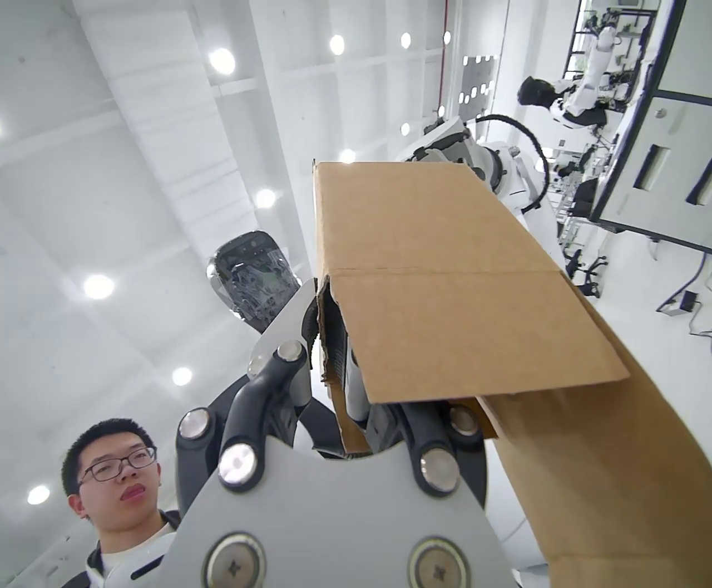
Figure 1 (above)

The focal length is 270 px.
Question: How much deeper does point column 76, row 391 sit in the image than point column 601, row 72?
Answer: 2.26 m

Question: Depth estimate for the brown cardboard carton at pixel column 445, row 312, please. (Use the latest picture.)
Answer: 0.08 m

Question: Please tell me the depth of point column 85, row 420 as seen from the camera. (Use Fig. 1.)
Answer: 3.48 m

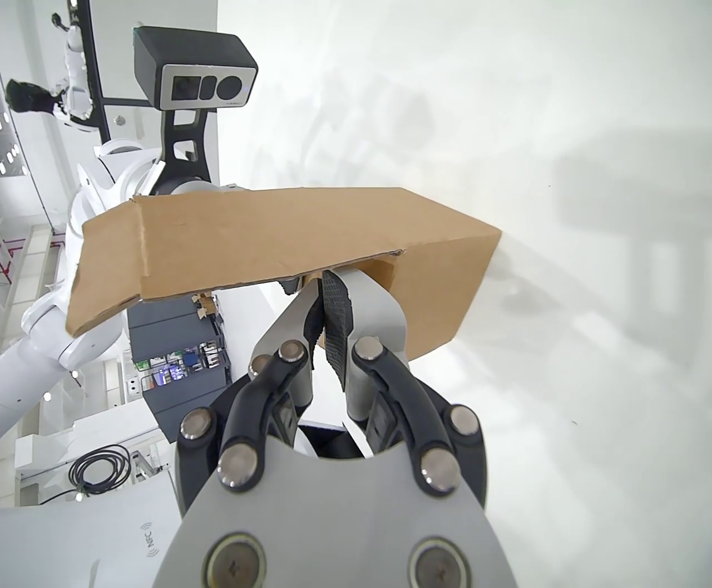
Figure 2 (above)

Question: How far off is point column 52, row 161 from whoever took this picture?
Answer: 4.28 m

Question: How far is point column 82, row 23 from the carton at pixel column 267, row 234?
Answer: 0.79 m

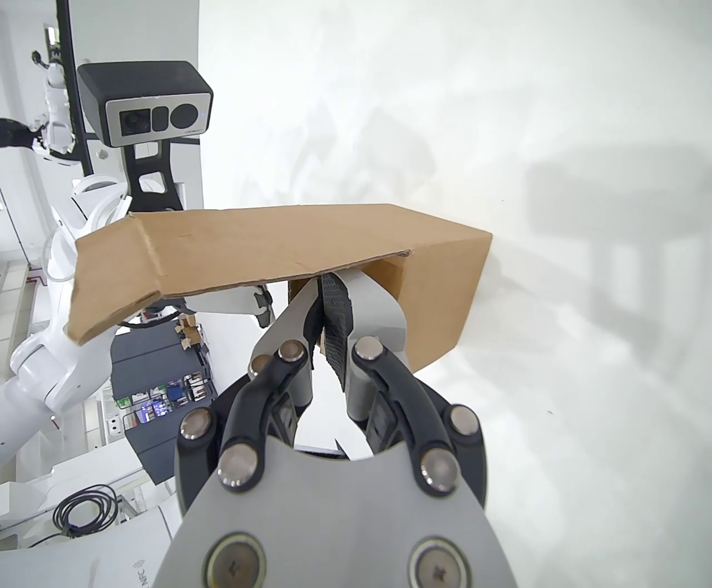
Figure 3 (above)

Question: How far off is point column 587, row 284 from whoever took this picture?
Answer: 0.12 m

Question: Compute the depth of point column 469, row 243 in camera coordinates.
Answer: 0.14 m

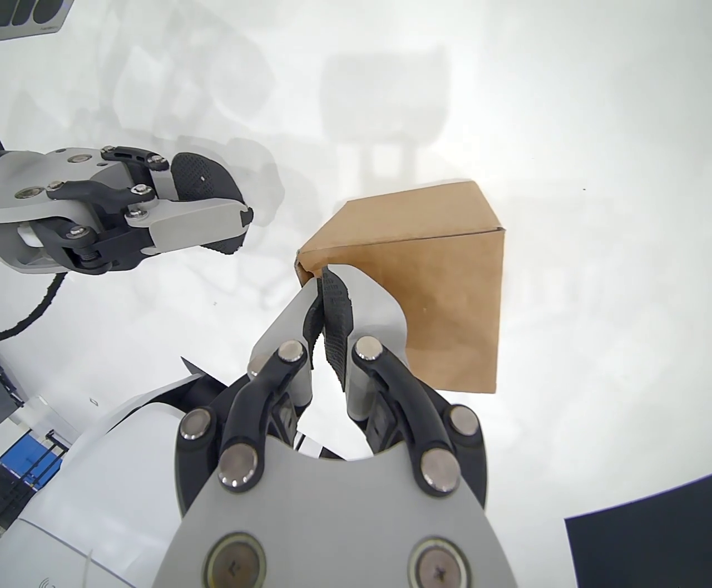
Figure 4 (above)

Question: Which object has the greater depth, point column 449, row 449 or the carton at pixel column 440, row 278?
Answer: The carton at pixel column 440, row 278

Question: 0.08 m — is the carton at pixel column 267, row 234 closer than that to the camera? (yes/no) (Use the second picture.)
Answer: No

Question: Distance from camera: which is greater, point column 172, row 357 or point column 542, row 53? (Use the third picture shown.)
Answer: Point column 172, row 357

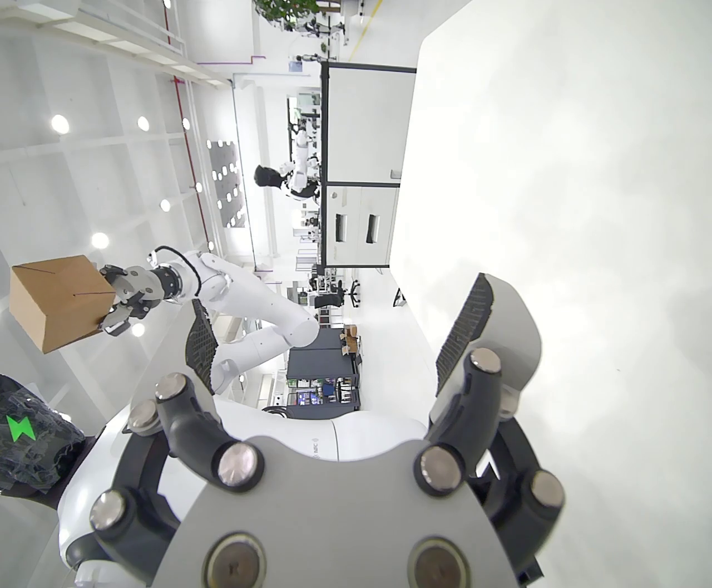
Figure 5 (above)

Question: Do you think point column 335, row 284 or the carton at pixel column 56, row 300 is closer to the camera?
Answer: The carton at pixel column 56, row 300

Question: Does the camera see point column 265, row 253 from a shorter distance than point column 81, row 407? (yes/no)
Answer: No

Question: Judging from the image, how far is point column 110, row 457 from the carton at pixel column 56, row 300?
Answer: 0.26 m

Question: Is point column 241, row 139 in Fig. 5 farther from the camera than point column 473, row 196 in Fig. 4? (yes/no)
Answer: Yes

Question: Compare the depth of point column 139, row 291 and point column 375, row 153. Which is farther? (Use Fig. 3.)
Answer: Point column 375, row 153

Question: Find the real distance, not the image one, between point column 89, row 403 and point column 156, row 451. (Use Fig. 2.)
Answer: 1.88 m

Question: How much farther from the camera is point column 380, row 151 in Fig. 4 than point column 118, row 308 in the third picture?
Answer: 0.10 m

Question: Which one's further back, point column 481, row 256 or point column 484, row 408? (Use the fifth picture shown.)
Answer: Point column 481, row 256

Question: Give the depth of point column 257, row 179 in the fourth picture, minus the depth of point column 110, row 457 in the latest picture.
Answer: -0.18 m

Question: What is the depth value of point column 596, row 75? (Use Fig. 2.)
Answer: 0.10 m

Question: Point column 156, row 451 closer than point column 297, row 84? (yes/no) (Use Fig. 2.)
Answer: No

